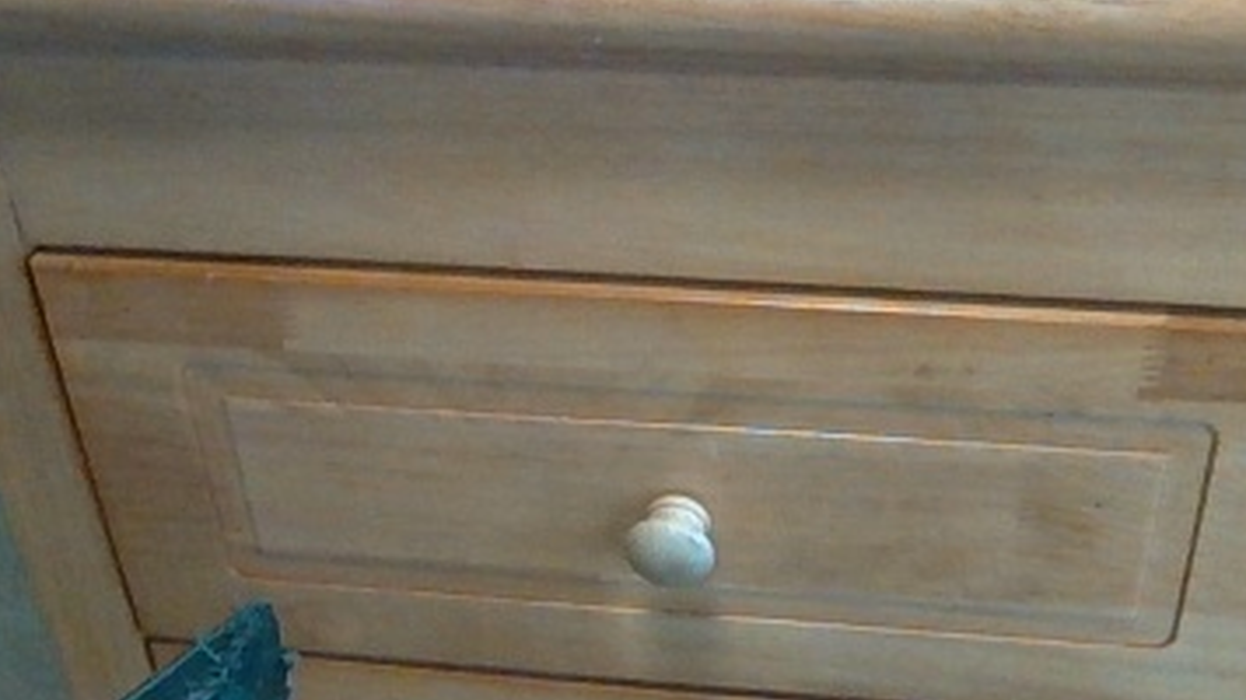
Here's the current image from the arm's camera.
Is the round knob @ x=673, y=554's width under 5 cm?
Yes.
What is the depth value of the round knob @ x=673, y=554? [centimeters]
I'd say 39.7 cm.
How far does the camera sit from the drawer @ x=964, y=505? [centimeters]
Close to 39.3 cm.
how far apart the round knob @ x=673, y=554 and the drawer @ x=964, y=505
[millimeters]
Somewhere around 83 mm.
